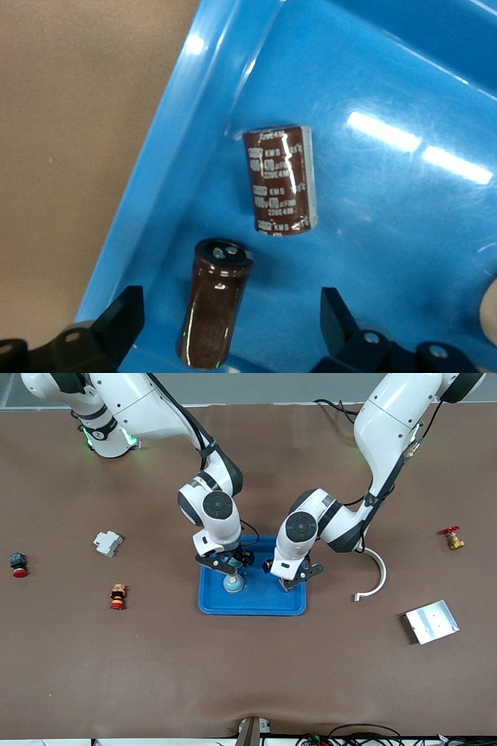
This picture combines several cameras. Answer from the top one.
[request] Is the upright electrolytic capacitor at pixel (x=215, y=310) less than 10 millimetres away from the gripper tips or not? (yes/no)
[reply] no
